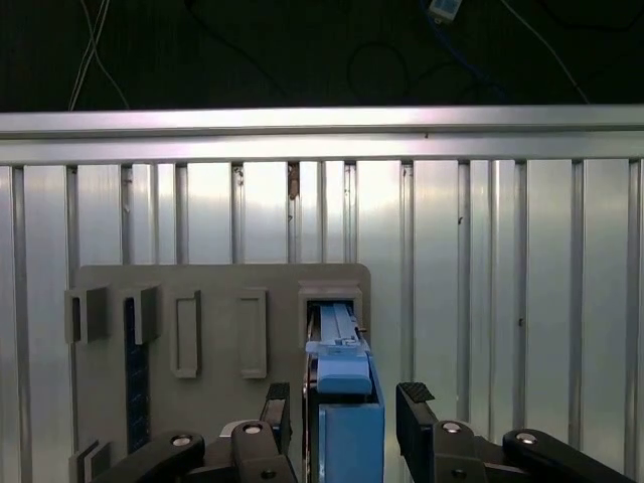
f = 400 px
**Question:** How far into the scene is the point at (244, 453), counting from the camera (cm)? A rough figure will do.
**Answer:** 10 cm

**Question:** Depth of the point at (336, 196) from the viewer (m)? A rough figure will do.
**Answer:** 0.28 m

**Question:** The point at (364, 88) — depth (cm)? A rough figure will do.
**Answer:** 109 cm

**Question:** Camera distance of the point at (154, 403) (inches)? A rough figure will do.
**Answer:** 11 in

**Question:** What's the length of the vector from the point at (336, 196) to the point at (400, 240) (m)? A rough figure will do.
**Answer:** 0.06 m

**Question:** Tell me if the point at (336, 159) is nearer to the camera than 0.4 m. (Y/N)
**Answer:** Y

